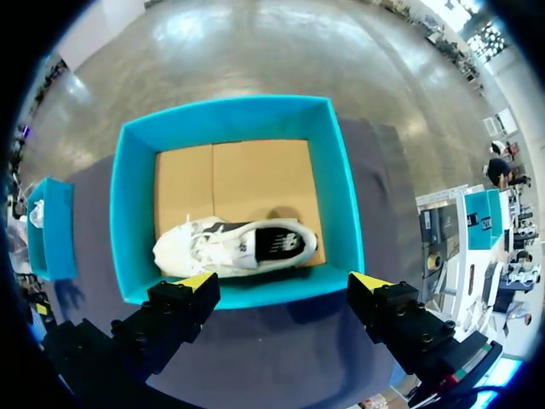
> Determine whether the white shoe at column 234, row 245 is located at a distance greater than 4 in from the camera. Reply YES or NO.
YES.
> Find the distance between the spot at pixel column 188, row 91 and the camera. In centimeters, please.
~116.5 cm.
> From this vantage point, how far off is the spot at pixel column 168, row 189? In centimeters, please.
~32.3 cm.
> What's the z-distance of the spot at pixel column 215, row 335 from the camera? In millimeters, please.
~304 mm.
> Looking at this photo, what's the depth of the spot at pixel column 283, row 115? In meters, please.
~0.286 m.
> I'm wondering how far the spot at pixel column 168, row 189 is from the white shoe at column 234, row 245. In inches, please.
~8.6 in.
